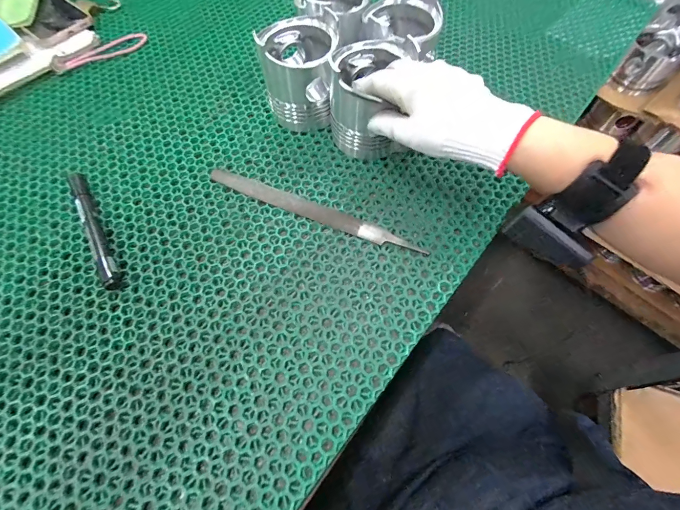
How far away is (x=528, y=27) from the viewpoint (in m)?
0.485

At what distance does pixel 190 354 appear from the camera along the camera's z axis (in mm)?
288

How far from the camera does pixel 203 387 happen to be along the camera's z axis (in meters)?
0.277

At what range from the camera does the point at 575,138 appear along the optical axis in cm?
25.2

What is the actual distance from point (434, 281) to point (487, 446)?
0.713 feet

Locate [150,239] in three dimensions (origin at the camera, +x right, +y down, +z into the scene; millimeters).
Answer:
(-188, -15, 337)

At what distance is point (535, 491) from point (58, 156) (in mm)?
583

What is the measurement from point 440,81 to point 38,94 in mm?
488

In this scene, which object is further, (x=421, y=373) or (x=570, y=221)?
(x=421, y=373)

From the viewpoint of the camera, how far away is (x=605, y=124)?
0.675m

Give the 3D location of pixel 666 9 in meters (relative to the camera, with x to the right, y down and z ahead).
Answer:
(0.597, -0.450, 0.620)

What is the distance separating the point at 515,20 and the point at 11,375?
0.718 m

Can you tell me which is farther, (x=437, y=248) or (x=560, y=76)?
(x=560, y=76)

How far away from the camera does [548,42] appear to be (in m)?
0.478

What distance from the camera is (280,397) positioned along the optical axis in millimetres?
274

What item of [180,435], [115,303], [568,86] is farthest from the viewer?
[568,86]

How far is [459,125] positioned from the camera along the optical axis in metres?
0.280

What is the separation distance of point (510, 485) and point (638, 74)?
72.5 cm

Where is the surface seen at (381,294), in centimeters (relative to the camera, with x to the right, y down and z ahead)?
(3.9, 3.6, 31.3)

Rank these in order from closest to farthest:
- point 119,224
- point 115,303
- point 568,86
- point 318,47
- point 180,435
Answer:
point 180,435 < point 115,303 < point 119,224 < point 318,47 < point 568,86

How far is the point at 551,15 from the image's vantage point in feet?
1.640

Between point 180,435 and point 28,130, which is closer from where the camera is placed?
point 180,435

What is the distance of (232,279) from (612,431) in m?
0.835
